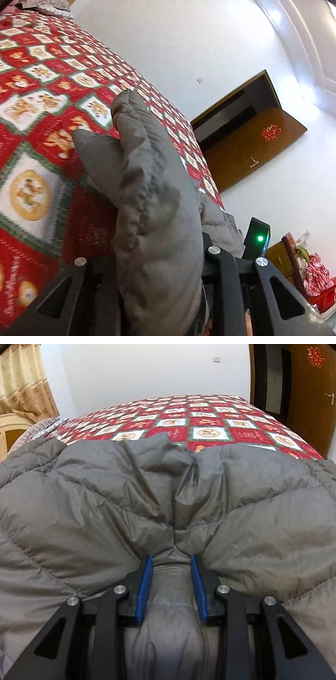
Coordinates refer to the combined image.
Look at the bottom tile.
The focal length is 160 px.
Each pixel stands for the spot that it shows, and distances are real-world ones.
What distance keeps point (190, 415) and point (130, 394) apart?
170.3 centimetres

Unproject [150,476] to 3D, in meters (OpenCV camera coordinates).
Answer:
(-0.013, -0.028, 0.119)

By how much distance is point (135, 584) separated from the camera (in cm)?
7.7

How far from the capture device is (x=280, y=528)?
0.282 feet

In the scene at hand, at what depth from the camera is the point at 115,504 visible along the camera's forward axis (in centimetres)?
11.2

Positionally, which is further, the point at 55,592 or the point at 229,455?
the point at 229,455

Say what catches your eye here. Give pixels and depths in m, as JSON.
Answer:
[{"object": "bare bedspread", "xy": [207, 421], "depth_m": 0.356}]

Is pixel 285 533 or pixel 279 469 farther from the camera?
pixel 279 469

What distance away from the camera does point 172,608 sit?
8.0 centimetres

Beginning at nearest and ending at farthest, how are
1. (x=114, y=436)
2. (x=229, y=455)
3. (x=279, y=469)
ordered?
(x=279, y=469), (x=229, y=455), (x=114, y=436)

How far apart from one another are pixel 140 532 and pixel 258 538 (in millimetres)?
82

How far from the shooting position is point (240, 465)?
0.393 feet

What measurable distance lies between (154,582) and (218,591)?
48 mm

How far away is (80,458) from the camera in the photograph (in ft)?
0.403

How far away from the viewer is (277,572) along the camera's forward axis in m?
0.076

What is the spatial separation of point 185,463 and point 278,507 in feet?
0.261

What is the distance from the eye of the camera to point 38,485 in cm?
9.7

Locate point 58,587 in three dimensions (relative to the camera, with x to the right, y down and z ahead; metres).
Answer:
(-0.076, 0.050, 0.080)
